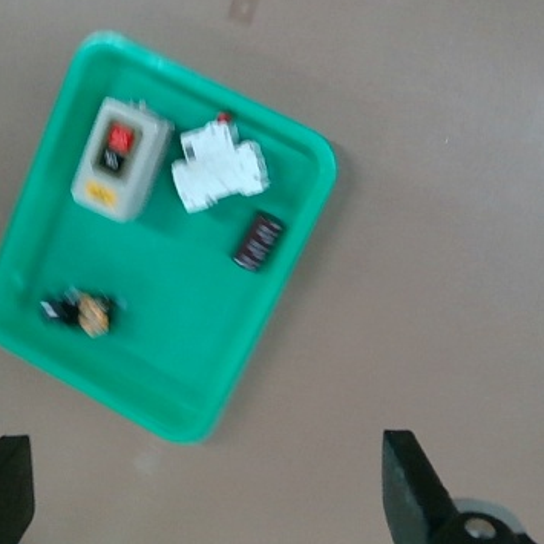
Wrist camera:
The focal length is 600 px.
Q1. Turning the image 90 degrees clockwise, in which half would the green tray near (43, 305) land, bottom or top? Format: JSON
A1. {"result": "top"}

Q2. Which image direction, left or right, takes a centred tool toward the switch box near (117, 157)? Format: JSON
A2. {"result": "left"}

